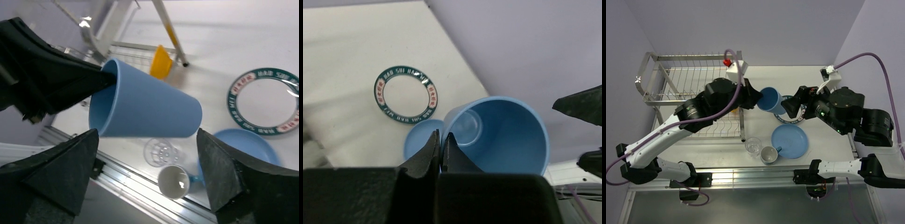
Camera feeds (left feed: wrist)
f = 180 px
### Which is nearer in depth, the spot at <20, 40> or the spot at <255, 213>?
The spot at <255, 213>.

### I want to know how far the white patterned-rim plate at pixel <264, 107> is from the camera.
513 mm.

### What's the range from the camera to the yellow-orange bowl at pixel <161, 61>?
549 mm.

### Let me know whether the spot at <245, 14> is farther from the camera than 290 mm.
Yes.

